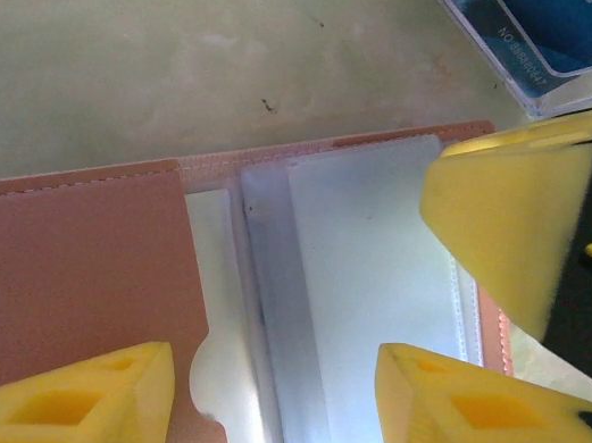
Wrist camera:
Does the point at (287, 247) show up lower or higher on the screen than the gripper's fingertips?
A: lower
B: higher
B

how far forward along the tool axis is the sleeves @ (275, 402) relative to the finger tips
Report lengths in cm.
1.1 centimeters

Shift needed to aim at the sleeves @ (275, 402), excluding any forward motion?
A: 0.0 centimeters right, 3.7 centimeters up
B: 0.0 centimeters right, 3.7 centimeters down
B

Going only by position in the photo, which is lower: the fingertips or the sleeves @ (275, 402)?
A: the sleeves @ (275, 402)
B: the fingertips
A

